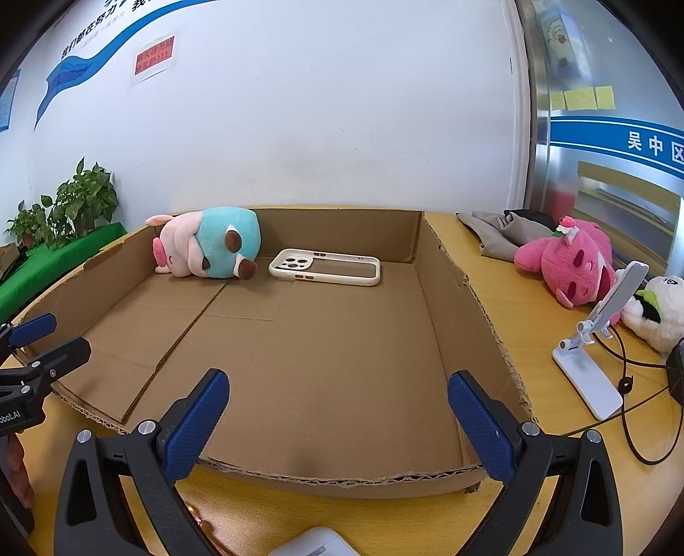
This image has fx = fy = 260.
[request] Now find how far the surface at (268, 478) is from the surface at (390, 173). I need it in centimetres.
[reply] around 83.0 cm
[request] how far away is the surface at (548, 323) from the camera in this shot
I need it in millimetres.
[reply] around 262 mm
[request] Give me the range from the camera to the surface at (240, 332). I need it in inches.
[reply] around 9.6 in
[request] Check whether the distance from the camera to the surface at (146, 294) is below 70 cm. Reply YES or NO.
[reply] YES
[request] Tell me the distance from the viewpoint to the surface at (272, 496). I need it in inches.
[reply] around 4.6 in
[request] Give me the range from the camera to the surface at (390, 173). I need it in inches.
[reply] around 29.6 in
